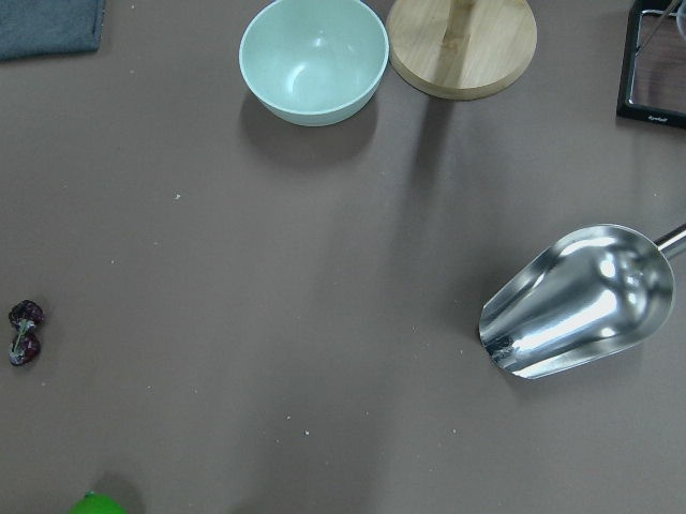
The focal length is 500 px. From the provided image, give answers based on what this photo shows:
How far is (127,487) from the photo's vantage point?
399 mm

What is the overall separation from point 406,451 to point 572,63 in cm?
40.0

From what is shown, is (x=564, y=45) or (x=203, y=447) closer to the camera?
(x=203, y=447)

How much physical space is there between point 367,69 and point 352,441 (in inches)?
13.45

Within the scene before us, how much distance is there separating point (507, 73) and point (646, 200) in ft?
0.571

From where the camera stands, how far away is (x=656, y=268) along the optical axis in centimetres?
38.2

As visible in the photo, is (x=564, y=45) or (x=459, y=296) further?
(x=564, y=45)

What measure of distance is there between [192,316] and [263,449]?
12.9 cm

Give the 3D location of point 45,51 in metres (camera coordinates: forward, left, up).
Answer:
(0.529, 0.320, 0.218)

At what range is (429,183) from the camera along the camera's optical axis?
18.18 inches

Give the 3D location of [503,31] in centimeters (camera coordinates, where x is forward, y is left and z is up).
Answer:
(49.3, -15.8, 22.3)

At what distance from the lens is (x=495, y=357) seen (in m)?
0.405

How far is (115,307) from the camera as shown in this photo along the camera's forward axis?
445 mm

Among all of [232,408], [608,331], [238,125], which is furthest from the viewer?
[238,125]

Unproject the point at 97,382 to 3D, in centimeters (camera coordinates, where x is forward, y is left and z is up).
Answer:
(42.6, 21.3, -11.0)

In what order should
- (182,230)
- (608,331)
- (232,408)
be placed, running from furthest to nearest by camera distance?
1. (182,230)
2. (232,408)
3. (608,331)

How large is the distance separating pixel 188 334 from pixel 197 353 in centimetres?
2.0

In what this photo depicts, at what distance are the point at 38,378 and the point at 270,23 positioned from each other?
1.271 ft

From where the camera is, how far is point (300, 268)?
445mm

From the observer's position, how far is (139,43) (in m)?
0.531

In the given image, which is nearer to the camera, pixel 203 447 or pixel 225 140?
pixel 203 447

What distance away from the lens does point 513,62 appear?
48.2 cm

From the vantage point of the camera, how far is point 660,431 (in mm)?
386
